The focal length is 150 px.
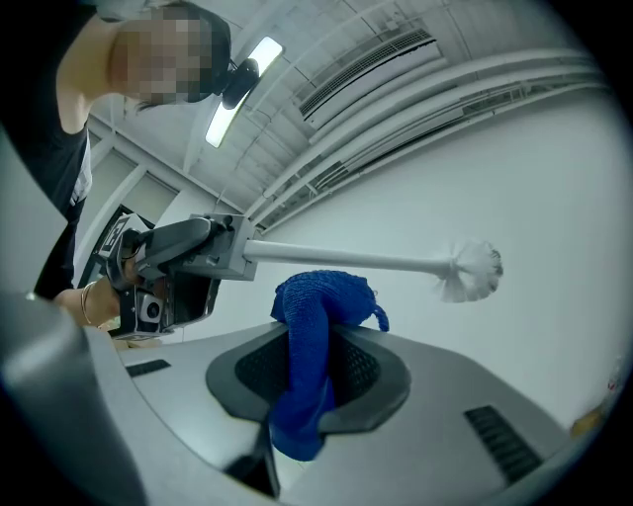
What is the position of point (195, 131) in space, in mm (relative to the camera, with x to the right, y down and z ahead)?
(-1352, -1344, 1147)

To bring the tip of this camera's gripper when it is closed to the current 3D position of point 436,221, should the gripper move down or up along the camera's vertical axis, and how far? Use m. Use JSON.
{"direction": "up", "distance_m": 0.219}

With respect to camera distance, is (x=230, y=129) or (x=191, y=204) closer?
(x=230, y=129)

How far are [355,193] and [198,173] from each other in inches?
92.52

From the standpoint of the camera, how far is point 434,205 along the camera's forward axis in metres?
0.774

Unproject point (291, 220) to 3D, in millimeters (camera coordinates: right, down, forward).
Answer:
(-329, -415, 2081)

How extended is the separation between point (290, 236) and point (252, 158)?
3.793 ft

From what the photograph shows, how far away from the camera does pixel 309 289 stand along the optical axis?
86 millimetres

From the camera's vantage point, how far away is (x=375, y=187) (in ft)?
3.999

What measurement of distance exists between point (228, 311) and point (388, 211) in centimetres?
231.3

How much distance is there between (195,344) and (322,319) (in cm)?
7.3

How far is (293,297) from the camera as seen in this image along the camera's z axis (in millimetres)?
86

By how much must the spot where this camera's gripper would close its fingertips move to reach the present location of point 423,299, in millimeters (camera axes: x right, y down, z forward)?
(547, 194, 514)

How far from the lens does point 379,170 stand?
127.7 centimetres

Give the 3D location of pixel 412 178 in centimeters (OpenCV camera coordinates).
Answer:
(76.4, -55.7, 97.1)

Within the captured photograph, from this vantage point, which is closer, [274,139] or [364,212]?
[364,212]

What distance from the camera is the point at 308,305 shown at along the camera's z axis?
0.083 meters

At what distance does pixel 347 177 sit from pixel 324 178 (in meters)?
0.264

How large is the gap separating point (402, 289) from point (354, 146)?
1185 mm

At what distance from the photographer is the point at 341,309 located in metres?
0.089

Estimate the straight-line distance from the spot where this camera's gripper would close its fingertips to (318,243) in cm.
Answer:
130.9

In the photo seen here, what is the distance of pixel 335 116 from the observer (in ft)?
3.406

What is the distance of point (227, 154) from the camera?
64.40 inches

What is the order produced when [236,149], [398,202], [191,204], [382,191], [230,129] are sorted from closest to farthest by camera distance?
[398,202]
[382,191]
[230,129]
[236,149]
[191,204]

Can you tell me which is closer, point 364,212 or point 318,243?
point 364,212

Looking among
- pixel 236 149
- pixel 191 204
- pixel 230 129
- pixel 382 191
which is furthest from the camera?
pixel 191 204

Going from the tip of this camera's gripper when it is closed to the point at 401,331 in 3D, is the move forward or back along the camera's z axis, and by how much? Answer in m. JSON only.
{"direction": "forward", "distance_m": 0.519}
